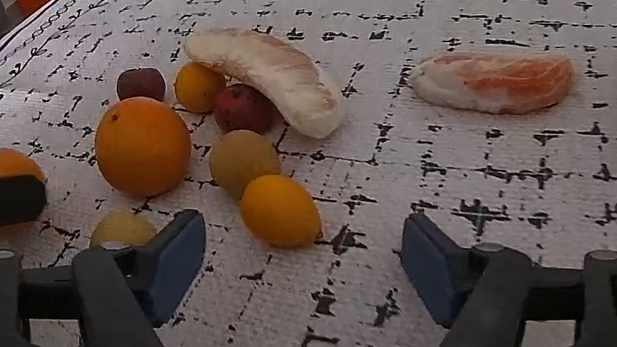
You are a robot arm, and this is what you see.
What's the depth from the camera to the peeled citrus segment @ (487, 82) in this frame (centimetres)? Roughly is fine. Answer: 20 cm
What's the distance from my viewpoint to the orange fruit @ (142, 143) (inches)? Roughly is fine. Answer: 8 in
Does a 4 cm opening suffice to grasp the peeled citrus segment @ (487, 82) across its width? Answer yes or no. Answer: yes
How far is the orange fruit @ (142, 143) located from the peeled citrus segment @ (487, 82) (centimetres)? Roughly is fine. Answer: 14 cm
